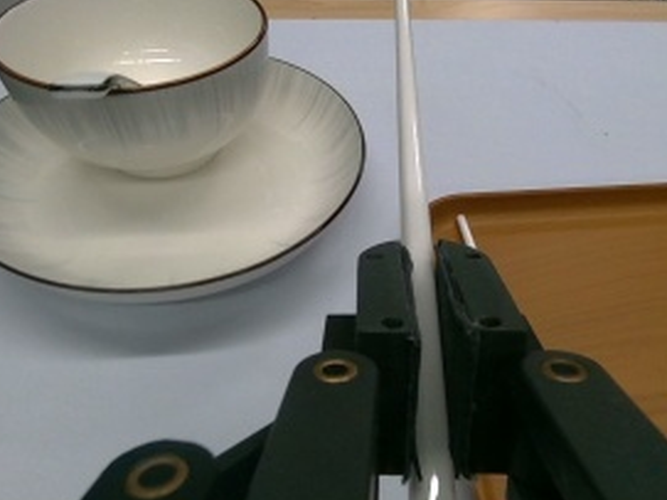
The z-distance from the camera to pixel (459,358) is 8.1 cm.
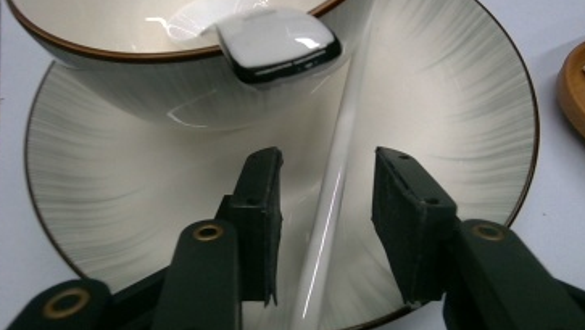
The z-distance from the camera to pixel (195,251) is 5.9 cm.
